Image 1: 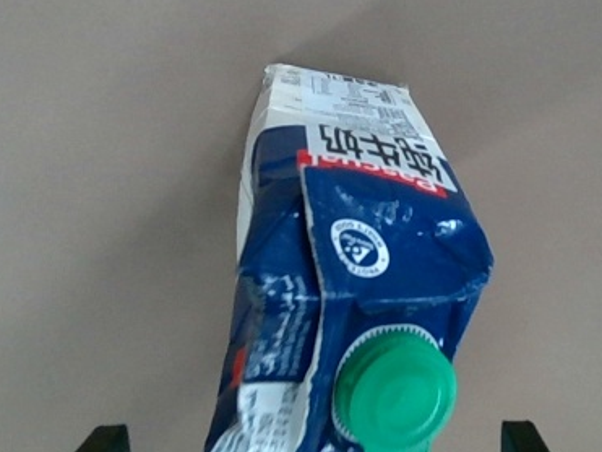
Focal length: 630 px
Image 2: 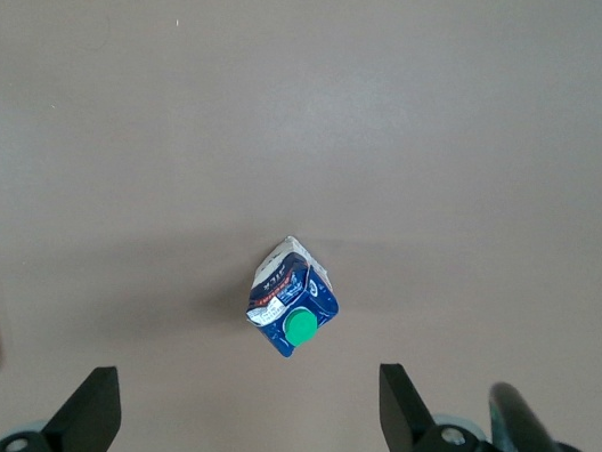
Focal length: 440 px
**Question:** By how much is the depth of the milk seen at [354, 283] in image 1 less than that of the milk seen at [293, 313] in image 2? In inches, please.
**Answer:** 10.8 in

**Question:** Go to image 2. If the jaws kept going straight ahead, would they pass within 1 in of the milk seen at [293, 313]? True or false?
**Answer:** False

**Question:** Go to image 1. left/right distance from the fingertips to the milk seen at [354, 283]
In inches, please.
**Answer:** Right: 0.4 in

